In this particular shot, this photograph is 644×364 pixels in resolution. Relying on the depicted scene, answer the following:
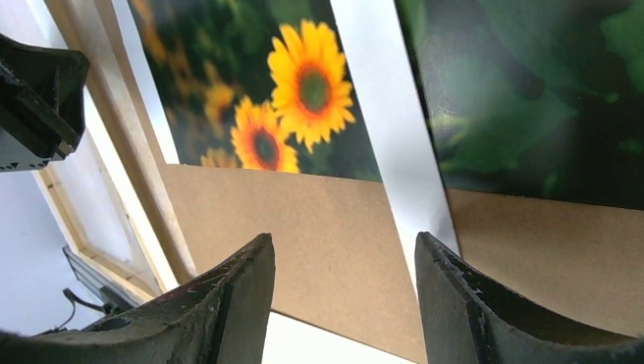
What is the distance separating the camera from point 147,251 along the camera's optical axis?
39.4 centimetres

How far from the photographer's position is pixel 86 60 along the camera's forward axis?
32.1 cm

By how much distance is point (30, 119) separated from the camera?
0.821 feet

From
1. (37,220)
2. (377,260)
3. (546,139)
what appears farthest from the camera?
(37,220)

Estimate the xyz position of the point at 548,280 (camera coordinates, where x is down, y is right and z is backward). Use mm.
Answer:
(30, 68, -123)

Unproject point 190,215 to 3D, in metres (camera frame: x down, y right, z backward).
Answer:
(0.024, -0.091, -0.307)

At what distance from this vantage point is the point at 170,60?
23.8 cm

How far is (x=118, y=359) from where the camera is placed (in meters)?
0.05

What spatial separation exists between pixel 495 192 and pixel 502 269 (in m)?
0.03

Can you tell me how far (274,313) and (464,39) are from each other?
215mm

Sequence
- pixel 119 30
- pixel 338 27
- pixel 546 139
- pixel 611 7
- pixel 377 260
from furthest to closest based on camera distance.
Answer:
1. pixel 119 30
2. pixel 377 260
3. pixel 338 27
4. pixel 546 139
5. pixel 611 7

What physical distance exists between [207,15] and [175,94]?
67mm

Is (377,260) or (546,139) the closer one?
(546,139)

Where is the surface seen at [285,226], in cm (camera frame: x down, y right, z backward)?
(2.3, -1.8, -22.0)

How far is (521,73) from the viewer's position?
0.10 meters

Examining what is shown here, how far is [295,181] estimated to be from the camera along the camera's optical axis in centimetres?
19.7

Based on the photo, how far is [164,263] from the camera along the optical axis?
0.38 metres

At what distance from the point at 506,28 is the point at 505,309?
0.07 m

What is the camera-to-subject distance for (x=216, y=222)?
0.917 ft

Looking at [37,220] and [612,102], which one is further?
[37,220]

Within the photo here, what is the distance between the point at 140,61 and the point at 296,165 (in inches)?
5.36

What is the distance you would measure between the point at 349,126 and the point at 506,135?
0.06m
